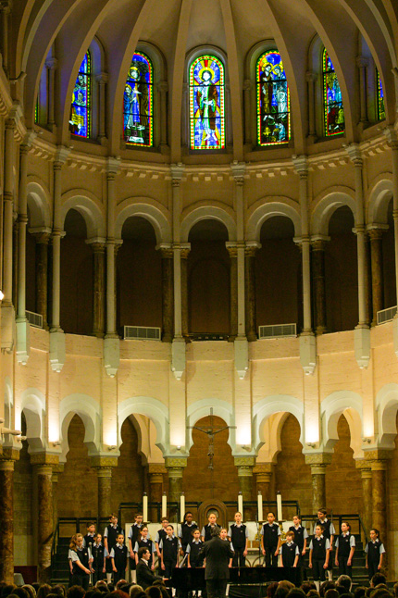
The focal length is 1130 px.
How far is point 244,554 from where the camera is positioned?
80.8 feet

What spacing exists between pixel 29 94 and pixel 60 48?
290 centimetres

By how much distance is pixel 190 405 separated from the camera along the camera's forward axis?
32.2 meters

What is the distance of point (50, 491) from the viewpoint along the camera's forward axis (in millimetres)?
29953

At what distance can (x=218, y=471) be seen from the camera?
3606 cm

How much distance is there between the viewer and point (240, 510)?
2707 centimetres

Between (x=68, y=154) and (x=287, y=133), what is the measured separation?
661 cm

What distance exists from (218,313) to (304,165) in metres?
6.24

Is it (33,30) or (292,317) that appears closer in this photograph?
(33,30)

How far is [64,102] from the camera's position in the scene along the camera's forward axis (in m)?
31.7

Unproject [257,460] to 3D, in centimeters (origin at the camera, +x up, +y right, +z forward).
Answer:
(-486, 177, 3402)

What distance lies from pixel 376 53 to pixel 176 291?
877cm

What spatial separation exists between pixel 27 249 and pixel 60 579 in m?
10.2

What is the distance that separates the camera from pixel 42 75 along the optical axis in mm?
31729

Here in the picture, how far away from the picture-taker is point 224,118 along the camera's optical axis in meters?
34.3

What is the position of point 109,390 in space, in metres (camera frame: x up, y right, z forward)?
(-2.55, -2.50, 31.67)

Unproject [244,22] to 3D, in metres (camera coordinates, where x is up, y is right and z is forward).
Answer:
(8.13, 1.35, 33.39)

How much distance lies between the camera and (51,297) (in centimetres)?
3131

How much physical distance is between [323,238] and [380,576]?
17500mm
